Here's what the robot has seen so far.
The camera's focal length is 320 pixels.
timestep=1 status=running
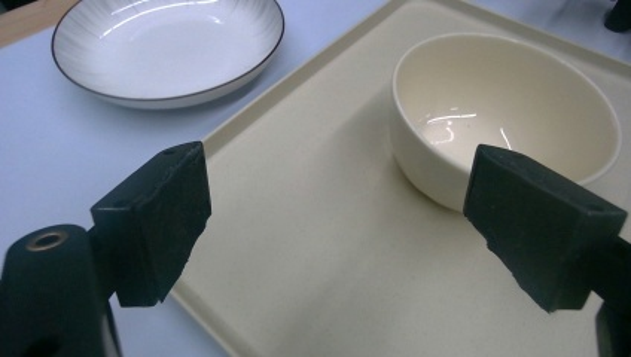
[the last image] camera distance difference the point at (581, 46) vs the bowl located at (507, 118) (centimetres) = 6.9
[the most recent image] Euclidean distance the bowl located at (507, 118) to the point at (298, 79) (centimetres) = 16.0
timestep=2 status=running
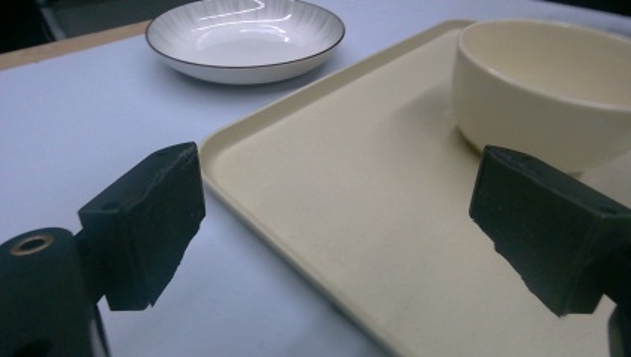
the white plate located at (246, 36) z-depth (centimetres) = 34.9
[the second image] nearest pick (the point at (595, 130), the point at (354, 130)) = point at (595, 130)
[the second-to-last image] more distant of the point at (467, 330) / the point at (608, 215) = point at (467, 330)
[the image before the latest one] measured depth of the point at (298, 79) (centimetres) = 26.6
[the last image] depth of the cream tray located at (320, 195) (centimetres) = 18.9
